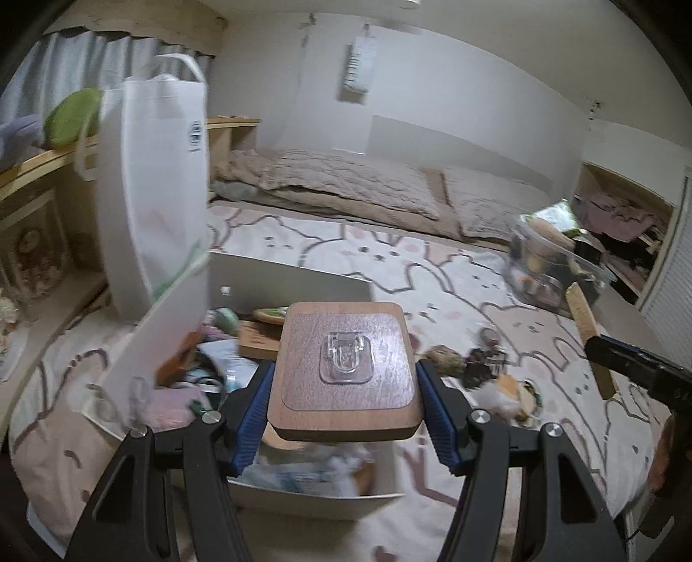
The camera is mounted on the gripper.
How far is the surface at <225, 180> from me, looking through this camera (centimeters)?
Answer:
85.2 centimeters
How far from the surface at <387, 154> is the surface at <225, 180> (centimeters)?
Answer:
79.3 centimeters
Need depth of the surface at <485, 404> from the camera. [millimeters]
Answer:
337 millimeters
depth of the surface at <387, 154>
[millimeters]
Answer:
1188 millimeters
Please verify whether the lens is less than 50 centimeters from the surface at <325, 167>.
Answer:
no
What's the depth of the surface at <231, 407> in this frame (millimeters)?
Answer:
82 millimeters
